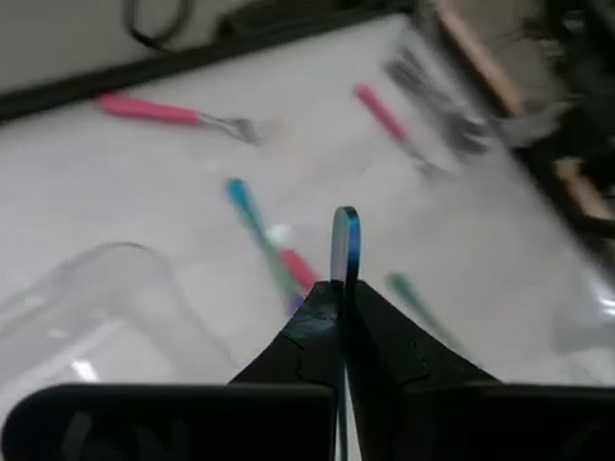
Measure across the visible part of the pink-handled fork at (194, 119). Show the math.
Actual span ≈ 16.6 cm
Edges: (99, 99), (258, 133)
Span in the image = √((258 - 99)² + (133 - 99)²) = 163 px
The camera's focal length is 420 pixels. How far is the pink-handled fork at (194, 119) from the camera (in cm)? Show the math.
Distance from the camera = focal length · actual span / span in the image = 420 · 16.6 / 163 = 42.8 cm
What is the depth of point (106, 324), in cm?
32.9
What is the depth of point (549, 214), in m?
0.732
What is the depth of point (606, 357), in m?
0.652
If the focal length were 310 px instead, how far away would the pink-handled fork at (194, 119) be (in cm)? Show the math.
Distance from the camera = focal length · actual span / span in the image = 310 · 16.6 / 163 = 31.6 cm
